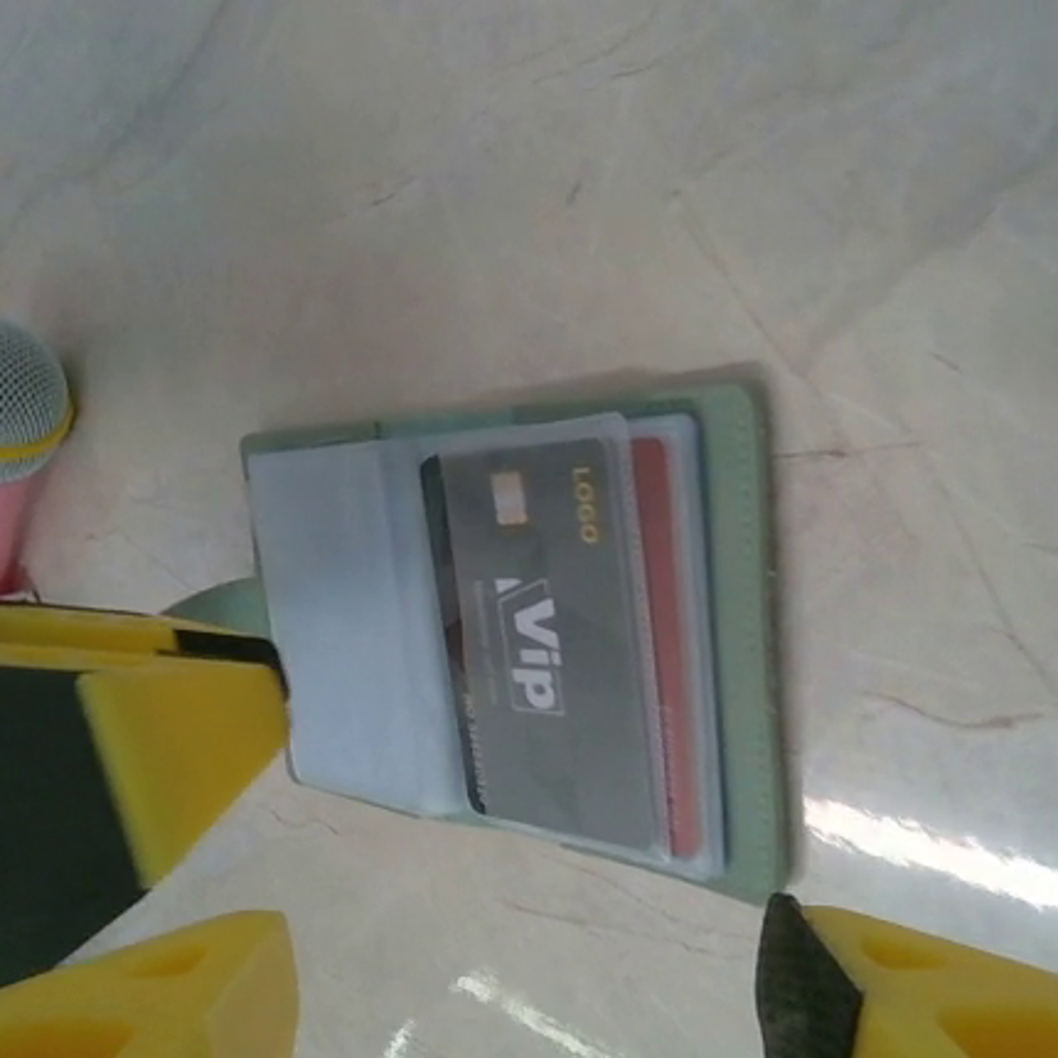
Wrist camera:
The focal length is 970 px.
Which is nearer to the camera, would you say: the grey credit card marked LOGO or the reddish card @ (x=650, y=453)?
Answer: The reddish card, it seems.
Okay, and how long is the dark card @ (x=530, y=530)?
Answer: close to 3.3 inches
Could you estimate how far the dark card @ (x=530, y=530) is from the camera?
Answer: It's roughly 8.1 inches from the lens.
